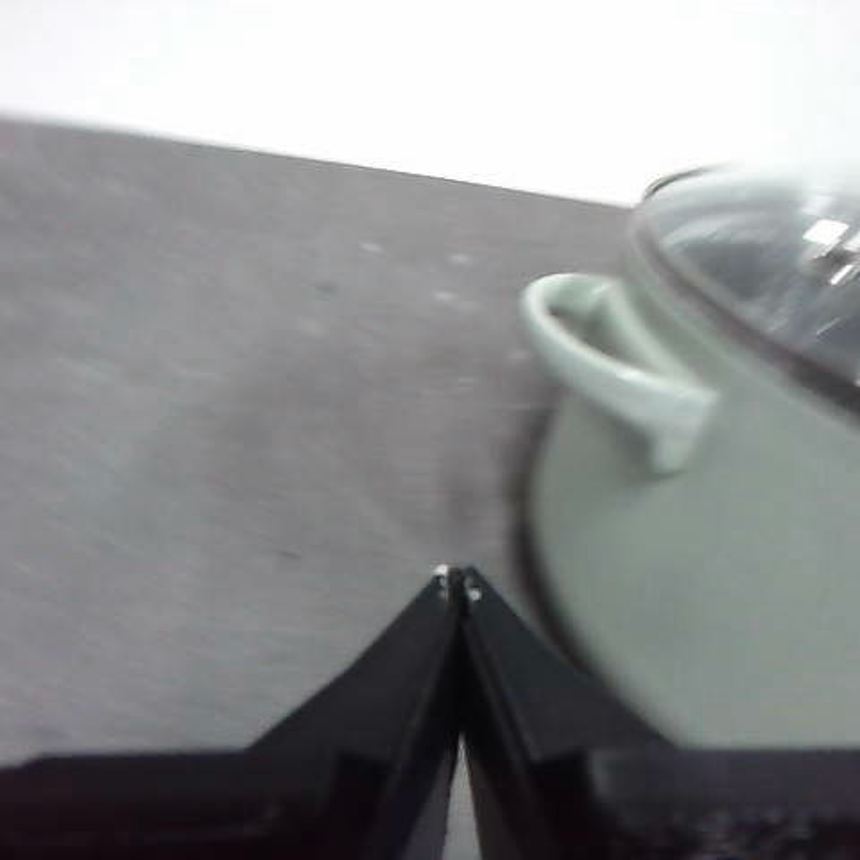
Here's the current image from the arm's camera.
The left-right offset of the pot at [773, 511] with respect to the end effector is 7.8 centimeters to the right.
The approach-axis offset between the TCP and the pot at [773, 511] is 6.8 centimeters.
